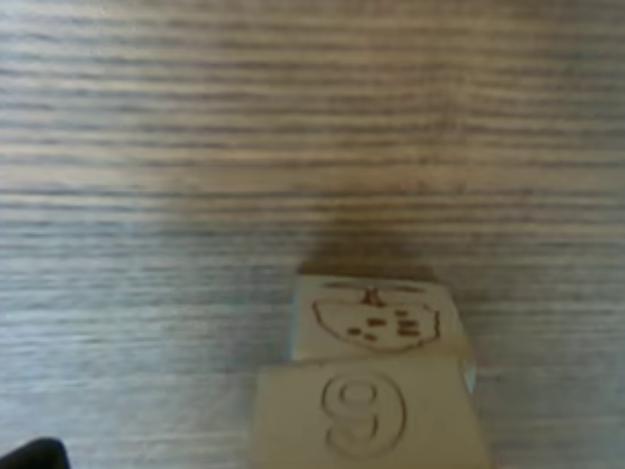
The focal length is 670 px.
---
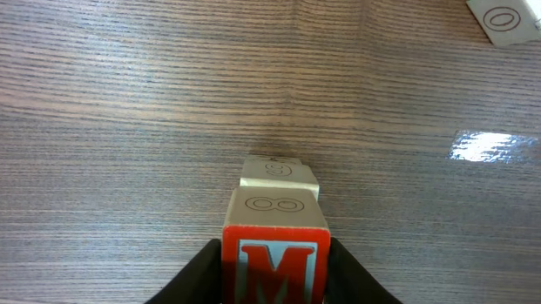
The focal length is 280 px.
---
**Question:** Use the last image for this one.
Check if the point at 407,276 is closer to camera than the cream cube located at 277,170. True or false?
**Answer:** False.

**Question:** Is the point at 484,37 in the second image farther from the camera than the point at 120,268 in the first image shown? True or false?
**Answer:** True.

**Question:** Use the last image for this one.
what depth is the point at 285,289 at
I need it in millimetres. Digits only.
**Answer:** 81

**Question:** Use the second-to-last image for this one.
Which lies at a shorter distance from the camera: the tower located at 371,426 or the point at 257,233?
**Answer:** tower located at 371,426

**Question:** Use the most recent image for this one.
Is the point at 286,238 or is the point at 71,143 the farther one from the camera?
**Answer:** point at 71,143

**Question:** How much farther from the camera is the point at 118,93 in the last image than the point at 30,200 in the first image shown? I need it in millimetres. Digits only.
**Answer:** 29

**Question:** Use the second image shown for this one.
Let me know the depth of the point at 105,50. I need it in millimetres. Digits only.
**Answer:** 151

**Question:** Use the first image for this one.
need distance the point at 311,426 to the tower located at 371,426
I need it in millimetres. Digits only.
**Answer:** 8

